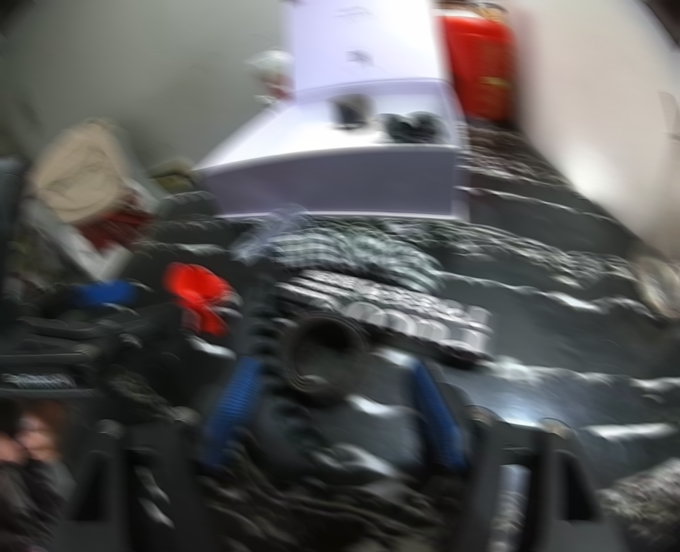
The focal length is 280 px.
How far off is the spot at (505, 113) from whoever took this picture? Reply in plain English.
Roughly 284 mm from the viewpoint.
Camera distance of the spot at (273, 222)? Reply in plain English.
It's about 193 mm away.
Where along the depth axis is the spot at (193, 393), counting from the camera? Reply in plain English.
The spot at (193, 393) sits about 144 mm away.
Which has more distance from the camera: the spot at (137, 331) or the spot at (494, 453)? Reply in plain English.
I think the spot at (137, 331).
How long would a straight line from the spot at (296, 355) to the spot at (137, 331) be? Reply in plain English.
Around 79 mm, point to point.
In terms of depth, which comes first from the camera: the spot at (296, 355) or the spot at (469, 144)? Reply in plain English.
The spot at (296, 355), it seems.
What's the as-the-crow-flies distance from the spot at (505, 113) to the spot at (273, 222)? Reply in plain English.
Estimated: 348 mm.
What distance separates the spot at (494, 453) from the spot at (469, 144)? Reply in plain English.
About 307 mm.
